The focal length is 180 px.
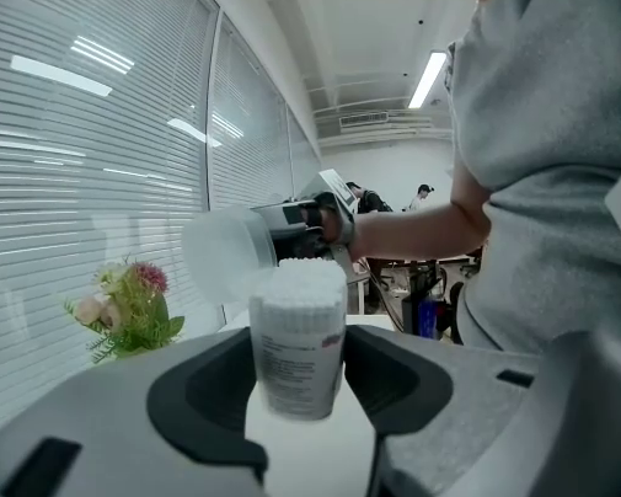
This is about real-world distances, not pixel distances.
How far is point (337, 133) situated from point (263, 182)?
3.754 meters

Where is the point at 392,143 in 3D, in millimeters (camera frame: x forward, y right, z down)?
(3834, 1972, -2476)

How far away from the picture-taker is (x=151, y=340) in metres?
0.175

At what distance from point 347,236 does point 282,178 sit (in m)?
1.394

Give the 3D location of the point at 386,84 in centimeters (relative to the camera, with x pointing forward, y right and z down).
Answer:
(251.3, 139.6, -292.2)

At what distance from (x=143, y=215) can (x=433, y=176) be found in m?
4.813

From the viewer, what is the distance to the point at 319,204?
0.672 feet

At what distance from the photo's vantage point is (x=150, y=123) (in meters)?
0.377

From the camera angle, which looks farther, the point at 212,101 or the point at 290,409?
the point at 212,101

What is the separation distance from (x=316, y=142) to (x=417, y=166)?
7.725 feet

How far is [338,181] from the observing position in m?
0.240

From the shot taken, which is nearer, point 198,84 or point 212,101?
point 198,84

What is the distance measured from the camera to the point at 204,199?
62.9 centimetres

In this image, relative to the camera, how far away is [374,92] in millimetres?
2764

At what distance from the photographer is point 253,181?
1.006m

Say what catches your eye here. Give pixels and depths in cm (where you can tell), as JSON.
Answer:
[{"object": "label", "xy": [296, 364], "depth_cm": 7.2}, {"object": "cotton swab container", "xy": [299, 297]}, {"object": "lid", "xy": [225, 256]}]

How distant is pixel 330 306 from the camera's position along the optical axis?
0.230 ft

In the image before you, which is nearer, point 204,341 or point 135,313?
point 204,341
